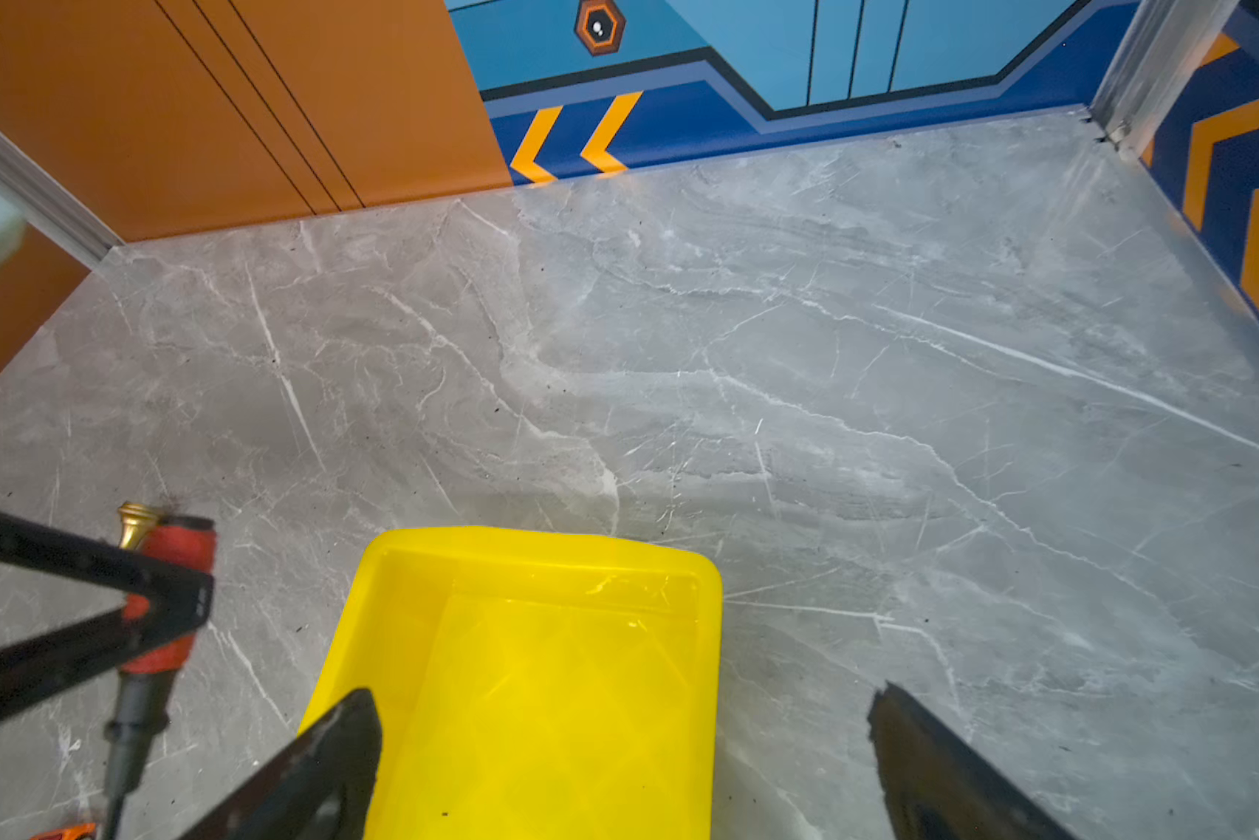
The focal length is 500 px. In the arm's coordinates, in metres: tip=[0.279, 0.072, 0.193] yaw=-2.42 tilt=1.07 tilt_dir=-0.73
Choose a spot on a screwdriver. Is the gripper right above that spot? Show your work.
Screwdriver: at (170, 537)
Where the gripper would land: (699, 757)
Gap right in the image ≈ -0.150 m
Gap up in the image ≈ 0.052 m
Image right, in the arm's axes = (cos(yaw), sin(yaw)) = (cos(-2.42), sin(-2.42)) = (-0.751, -0.661)
Image up, in the arm's axes = (-sin(yaw), cos(yaw)) = (0.661, -0.751)
Move = gap right × image right + gap up × image up = -0.150 × (-0.751, -0.661) + 0.052 × (0.661, -0.751) = (0.147, 0.060) m
New position = tip + move = (0.279, 0.072) + (0.147, 0.060) = (0.426, 0.132) m
Distance to move = √(0.147² + 0.060²) = 0.159 m
Lined up (within 0.02 m)? 0.159 ≥ 0.02, so no
